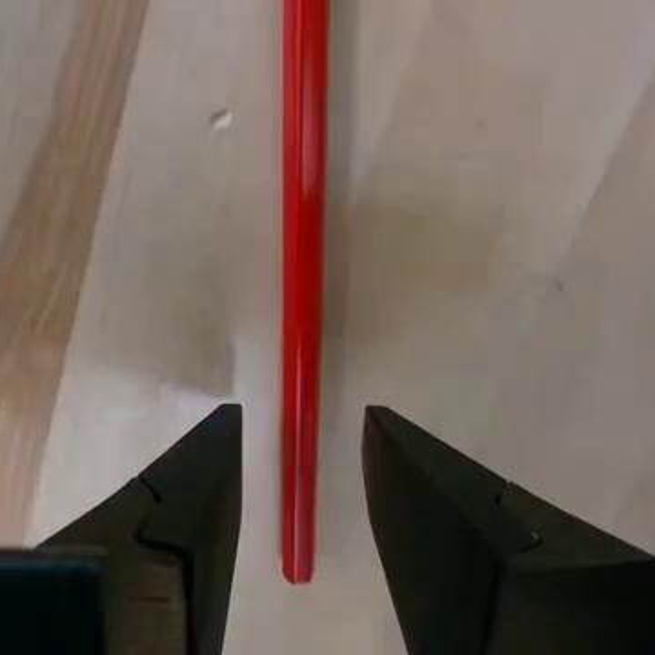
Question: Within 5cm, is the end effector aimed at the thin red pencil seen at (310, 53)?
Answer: Nope.

